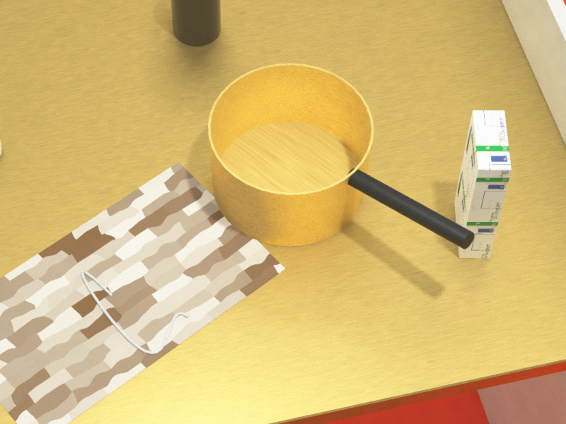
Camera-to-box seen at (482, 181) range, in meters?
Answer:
1.69
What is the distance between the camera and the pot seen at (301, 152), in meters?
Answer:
1.90
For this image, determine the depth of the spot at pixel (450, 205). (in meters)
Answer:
1.87
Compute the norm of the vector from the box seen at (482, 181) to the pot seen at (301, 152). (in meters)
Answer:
0.30
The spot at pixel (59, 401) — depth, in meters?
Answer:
1.70
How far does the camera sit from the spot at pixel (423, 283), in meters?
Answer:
1.80
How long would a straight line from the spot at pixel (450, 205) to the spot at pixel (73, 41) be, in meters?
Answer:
0.56
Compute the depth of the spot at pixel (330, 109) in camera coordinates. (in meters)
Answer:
1.89
